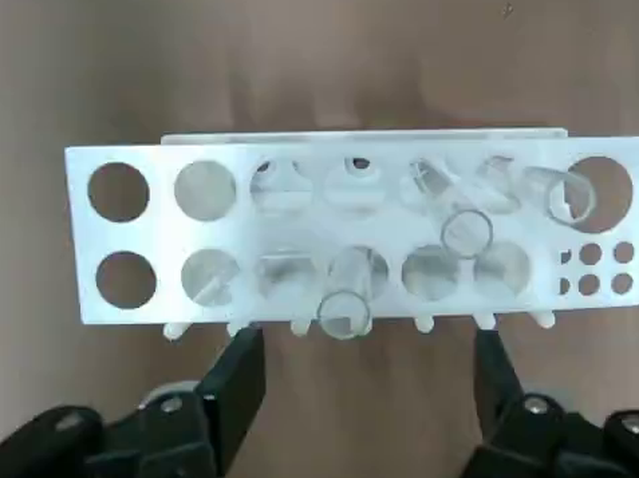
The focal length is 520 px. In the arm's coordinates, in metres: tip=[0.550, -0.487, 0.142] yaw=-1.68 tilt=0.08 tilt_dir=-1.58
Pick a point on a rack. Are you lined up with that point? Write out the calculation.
Rack: at (355, 229)
Spot straight below the gripper: (371, 311)
Offset right in the image ≈ -0.005 m
Offset up in the image ≈ 0.028 m
Image right, in the arm's axes = (cos(yaw), sin(yaw)) = (cos(-1.68), sin(-1.68)) = (-0.109, -0.994)
Image up, in the arm's axes = (-sin(yaw), cos(yaw)) = (0.994, -0.109)
Move = offset right · image right + offset up · image up = -0.005 · (-0.109, -0.994) + 0.028 · (0.994, -0.109) = (0.028, 0.002) m
Target = tip + move = (0.550, -0.487) + (0.028, 0.002) = (0.578, -0.485) m
Length of the move = √(0.028² + 0.002²) = 0.028 m
Lined up (within 0.02 m)? 0.028 ≥ 0.02, so no
